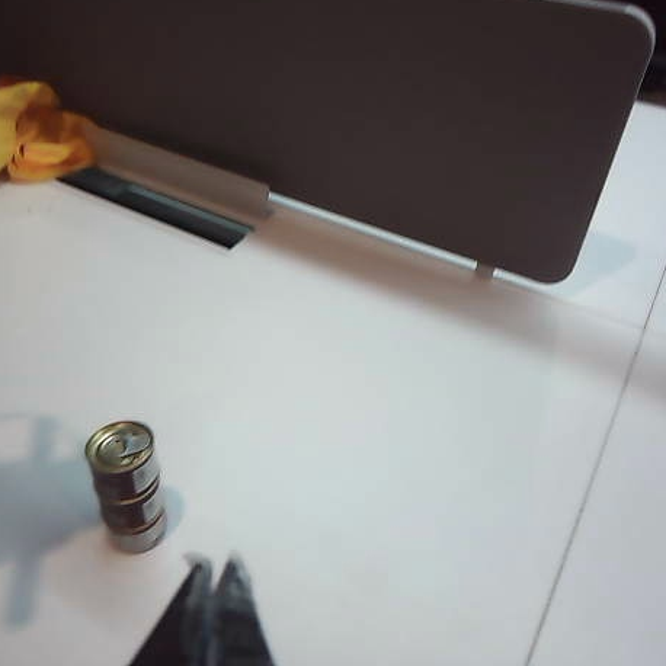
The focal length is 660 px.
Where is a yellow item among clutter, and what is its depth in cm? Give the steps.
Pixel: (25, 134)
Endpoints: (11, 86), (27, 180)
Size in pixels = sqrt((27 - 11)^2 + (180 - 86)^2) = 95 px
True size ≈ 14.2 cm
Distance = focal length * true size / size in pixels = 660 * 14.2 / 95 = 98.7 cm
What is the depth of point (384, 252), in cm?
91.9
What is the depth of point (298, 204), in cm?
101.3
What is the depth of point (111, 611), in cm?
53.3
